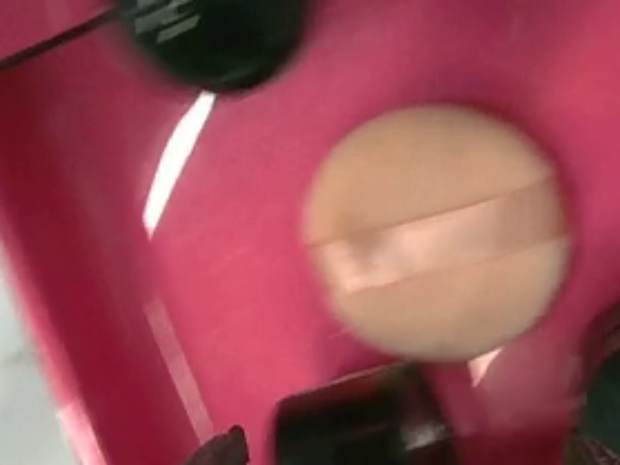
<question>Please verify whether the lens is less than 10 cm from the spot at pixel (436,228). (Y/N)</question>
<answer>N</answer>
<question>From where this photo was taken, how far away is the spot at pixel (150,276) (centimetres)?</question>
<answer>22.4 cm</answer>
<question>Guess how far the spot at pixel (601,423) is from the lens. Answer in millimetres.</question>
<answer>172 mm</answer>
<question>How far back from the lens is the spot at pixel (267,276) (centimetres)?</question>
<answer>21.7 cm</answer>
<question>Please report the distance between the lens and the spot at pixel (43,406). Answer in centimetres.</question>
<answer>32.2 cm</answer>
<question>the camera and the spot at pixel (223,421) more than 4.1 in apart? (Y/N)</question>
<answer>Y</answer>
